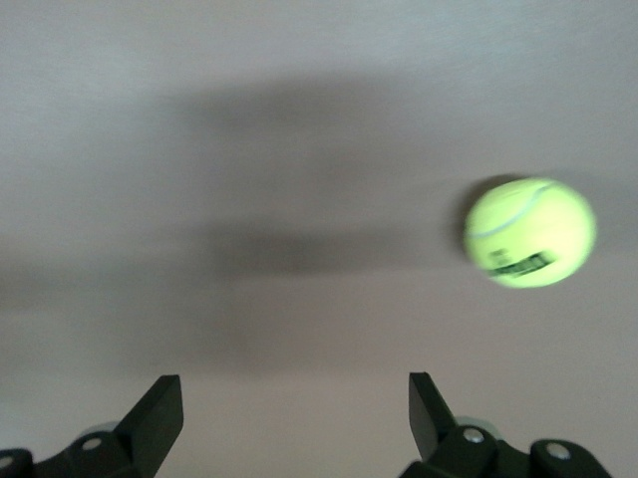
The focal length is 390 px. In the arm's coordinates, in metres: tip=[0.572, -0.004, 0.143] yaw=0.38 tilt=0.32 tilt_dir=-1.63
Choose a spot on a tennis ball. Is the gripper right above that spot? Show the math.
Tennis ball: at (530, 228)
Where the gripper would land: (331, 245)
Offset right in the image ≈ 0.117 m
Offset up in the image ≈ 0.042 m
Image right, in the arm's axes = (cos(yaw), sin(yaw)) = (cos(0.38), sin(0.38)) = (0.929, 0.371)
Image up, in the arm's axes = (-sin(yaw), cos(yaw)) = (-0.371, 0.929)
Move = offset right · image right + offset up · image up = 0.117 · (0.929, 0.371) + 0.042 · (-0.371, 0.929) = (0.093, 0.082) m
New position = tip + move = (0.572, -0.004) + (0.093, 0.082) = (0.665, 0.078) m
Distance to move = √(0.093² + 0.082²) = 0.124 m
Lined up (within 0.02 m)? 0.124 ≥ 0.02, so no
